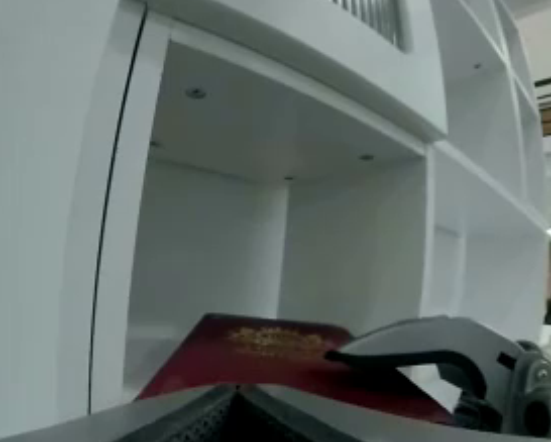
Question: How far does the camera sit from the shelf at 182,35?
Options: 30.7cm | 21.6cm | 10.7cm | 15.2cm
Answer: 15.2cm

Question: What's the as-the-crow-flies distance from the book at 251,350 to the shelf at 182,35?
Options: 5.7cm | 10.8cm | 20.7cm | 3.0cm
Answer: 20.7cm

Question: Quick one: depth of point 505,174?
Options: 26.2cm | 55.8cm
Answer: 55.8cm

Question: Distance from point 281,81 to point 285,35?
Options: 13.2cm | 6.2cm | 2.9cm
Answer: 2.9cm

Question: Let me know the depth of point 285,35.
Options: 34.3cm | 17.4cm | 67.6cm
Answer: 17.4cm

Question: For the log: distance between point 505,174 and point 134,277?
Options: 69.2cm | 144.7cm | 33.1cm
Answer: 69.2cm

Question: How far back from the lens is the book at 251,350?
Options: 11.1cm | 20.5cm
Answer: 20.5cm

